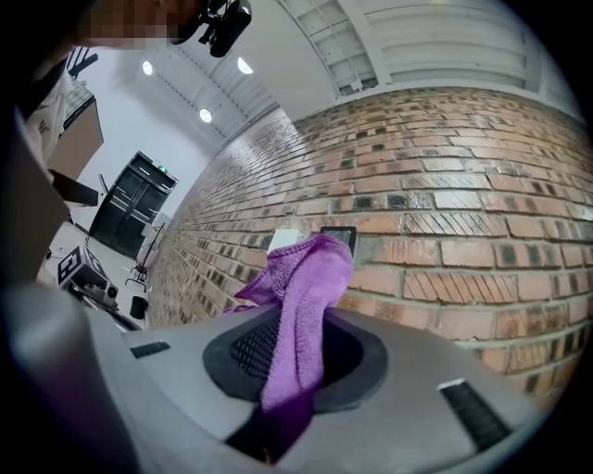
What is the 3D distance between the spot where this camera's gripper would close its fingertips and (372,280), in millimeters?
202

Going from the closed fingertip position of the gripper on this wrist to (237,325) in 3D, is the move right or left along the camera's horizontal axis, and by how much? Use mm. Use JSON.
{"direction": "left", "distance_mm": 25}

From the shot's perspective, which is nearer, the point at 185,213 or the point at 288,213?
the point at 288,213

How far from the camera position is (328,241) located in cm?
11.3

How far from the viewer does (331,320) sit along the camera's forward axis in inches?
2.98

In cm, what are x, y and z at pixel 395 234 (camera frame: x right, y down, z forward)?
(20.0, -0.1, 25.2)

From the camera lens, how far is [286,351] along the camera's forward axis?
7.4 centimetres

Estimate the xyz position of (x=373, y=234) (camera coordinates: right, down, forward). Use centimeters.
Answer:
(16.5, -0.1, 27.8)

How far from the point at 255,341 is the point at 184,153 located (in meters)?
6.576

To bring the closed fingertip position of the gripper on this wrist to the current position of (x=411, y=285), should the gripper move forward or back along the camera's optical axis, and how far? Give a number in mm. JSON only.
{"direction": "forward", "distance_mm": 89}

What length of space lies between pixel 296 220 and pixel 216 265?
17.43 inches

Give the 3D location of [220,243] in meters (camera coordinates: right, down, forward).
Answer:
(-0.391, 0.044, 0.657)

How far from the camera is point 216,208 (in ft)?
3.186

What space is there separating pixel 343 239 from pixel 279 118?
1932mm

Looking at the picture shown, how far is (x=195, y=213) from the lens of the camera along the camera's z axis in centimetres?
143.3

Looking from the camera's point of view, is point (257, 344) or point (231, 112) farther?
point (231, 112)

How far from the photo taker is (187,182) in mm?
4300

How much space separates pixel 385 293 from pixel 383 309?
28 mm

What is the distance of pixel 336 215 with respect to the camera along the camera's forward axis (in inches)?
13.98

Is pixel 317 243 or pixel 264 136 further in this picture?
pixel 264 136

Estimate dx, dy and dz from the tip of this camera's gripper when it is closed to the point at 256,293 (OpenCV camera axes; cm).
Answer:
(-3.1, 0.1, 1.7)

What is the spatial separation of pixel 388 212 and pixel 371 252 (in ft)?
0.338

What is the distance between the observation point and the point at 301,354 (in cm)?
7.2

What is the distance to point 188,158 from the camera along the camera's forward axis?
4136 mm

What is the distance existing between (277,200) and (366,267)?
1.341 ft

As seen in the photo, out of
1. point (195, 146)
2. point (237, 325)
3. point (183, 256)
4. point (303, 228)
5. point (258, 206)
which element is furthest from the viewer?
point (195, 146)

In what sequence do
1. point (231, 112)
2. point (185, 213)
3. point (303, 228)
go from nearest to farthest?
point (303, 228) < point (185, 213) < point (231, 112)
